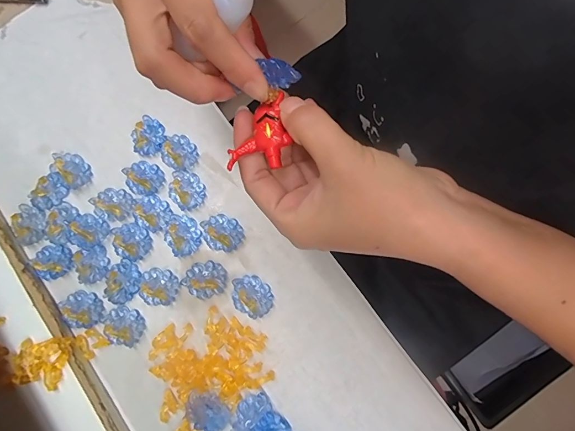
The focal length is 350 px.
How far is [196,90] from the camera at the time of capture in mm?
168

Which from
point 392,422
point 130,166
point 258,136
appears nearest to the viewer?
point 258,136

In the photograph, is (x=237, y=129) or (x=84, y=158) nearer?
(x=237, y=129)

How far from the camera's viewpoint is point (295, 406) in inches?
10.99

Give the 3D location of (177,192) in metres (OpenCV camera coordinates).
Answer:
(-0.099, -0.020, 0.318)

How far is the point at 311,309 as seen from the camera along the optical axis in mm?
295

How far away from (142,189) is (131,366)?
15.4 cm

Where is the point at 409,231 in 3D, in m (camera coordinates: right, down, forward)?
(0.053, 0.007, 0.152)

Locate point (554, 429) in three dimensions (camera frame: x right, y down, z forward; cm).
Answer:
(81.1, 65.0, 106.8)

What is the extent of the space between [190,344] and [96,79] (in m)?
0.271

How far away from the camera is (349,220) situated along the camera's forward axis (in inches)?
6.33

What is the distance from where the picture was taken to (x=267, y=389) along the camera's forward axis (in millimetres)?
281

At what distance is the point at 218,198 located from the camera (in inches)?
12.50

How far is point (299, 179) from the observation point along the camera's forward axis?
0.200 m

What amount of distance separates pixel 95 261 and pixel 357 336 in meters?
0.237

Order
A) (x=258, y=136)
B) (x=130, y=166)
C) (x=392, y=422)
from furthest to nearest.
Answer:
(x=130, y=166) → (x=392, y=422) → (x=258, y=136)

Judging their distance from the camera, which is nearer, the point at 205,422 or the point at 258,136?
the point at 258,136

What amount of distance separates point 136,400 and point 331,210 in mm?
250

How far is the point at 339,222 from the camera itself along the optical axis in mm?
163

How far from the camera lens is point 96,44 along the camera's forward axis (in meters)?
0.356

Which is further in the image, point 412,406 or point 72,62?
point 72,62

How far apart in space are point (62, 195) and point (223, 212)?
0.511ft

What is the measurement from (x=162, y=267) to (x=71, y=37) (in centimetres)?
25.7
